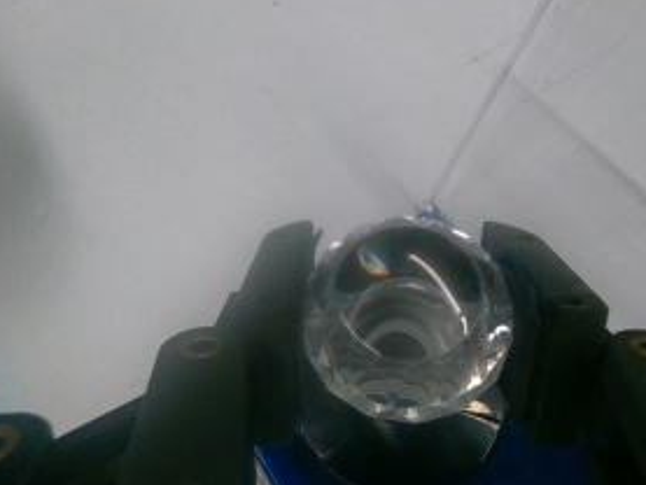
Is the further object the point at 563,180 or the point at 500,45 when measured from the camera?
the point at 500,45

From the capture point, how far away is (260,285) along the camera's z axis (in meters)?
0.085

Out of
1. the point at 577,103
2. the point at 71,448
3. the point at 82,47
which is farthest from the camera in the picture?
the point at 82,47

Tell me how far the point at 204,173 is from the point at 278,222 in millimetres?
36

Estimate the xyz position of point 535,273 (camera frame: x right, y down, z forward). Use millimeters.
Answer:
(35, 5, 81)

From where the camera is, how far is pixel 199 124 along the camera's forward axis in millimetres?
204

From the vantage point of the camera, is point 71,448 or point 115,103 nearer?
point 71,448

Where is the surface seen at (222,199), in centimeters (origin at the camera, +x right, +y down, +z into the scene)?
(-3.6, -1.6, 18.6)

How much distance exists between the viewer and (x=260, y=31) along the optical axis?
0.228 metres

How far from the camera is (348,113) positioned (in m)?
0.202

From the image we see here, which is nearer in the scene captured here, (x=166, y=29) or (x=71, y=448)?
(x=71, y=448)

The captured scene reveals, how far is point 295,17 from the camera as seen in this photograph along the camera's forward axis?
232 mm

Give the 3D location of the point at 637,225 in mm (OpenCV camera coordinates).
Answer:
(110, -6, 170)

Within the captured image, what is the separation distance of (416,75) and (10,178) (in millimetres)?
163

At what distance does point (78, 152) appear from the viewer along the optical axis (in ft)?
0.657

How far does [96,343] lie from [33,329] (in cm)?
2.2

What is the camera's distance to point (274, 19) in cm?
23.1

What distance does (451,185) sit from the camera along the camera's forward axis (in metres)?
0.183

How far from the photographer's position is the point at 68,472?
64mm

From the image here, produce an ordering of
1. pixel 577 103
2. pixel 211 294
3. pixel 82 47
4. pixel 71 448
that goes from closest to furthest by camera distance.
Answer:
pixel 71 448
pixel 211 294
pixel 577 103
pixel 82 47

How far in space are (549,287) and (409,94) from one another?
14.5cm

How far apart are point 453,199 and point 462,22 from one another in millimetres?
96
